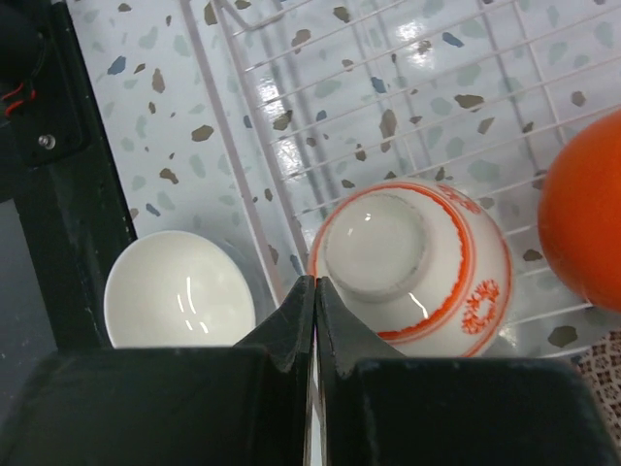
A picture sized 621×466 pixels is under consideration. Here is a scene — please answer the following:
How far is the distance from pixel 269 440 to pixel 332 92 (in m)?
0.280

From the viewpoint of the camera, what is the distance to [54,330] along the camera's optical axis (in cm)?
35.9

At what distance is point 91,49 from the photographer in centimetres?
33.6

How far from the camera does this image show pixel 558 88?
25.6cm

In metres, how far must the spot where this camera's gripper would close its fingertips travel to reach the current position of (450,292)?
0.061

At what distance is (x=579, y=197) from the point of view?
0.181m

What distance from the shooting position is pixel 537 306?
0.268 meters

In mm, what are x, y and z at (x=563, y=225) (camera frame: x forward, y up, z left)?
(191, 7, -124)

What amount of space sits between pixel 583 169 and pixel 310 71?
0.199m

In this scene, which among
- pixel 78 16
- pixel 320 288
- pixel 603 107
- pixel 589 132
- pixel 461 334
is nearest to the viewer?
pixel 320 288

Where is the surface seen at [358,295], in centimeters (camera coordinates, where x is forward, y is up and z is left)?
(17.1, -2.5, -1.8)

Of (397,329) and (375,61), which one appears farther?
(375,61)

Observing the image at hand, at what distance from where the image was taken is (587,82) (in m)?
0.252

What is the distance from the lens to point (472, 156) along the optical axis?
271 millimetres

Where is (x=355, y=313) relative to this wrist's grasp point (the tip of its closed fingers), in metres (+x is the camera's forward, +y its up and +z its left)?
(0.028, -0.016, -0.019)

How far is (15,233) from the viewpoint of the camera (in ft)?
1.189

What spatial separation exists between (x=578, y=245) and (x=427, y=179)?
116mm

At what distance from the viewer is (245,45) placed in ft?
0.996

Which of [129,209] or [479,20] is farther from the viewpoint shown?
[129,209]

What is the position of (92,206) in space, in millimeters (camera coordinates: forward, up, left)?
(342, 30, 204)

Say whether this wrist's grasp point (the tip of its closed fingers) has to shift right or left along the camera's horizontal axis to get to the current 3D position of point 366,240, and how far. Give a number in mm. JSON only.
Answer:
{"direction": "right", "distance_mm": 23}

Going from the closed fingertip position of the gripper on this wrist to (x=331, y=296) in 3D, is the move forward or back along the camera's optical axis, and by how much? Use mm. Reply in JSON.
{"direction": "back", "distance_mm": 31}

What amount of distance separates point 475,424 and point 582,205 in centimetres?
19.0

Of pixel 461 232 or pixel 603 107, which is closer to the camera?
pixel 461 232

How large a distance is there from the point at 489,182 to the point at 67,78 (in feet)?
1.190

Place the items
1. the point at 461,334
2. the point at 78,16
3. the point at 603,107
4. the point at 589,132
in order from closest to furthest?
the point at 461,334 < the point at 589,132 < the point at 603,107 < the point at 78,16
